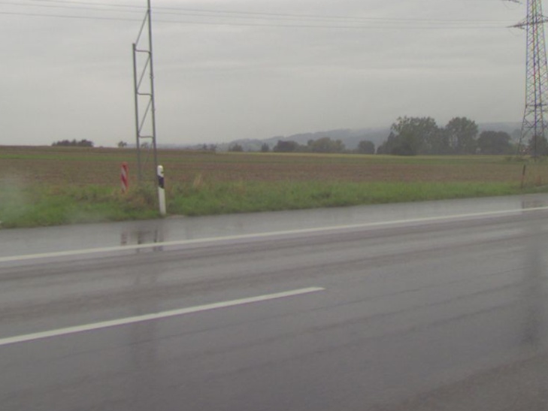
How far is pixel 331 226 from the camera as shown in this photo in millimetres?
14214

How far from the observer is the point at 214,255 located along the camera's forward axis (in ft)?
33.8

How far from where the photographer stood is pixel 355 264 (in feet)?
31.7

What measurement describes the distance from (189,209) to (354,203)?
213 inches

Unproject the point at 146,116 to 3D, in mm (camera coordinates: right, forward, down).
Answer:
(-3034, 17546, -2054)

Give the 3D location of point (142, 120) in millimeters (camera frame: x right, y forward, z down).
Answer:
(-3132, 17493, -1945)

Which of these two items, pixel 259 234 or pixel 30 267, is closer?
pixel 30 267

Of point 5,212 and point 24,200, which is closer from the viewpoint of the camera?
point 5,212

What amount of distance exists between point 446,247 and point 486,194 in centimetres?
1352

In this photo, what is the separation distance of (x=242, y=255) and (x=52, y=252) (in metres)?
2.64

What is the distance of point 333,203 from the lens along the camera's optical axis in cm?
1945

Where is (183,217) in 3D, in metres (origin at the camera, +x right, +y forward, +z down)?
(-1.93, 15.80, 0.24)

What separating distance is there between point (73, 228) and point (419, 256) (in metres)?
6.52

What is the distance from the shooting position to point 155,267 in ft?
30.1

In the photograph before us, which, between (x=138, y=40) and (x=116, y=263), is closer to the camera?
(x=116, y=263)

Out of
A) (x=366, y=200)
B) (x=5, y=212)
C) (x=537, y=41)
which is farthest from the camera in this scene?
(x=366, y=200)

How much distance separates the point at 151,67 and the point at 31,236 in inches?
259

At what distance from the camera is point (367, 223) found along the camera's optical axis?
14.9 metres

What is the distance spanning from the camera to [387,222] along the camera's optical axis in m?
15.2

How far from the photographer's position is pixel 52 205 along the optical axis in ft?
52.1

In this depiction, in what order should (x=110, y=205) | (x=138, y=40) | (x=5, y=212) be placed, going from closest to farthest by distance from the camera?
(x=5, y=212) → (x=110, y=205) → (x=138, y=40)

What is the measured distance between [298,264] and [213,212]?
7416 millimetres

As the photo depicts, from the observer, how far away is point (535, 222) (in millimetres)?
15329
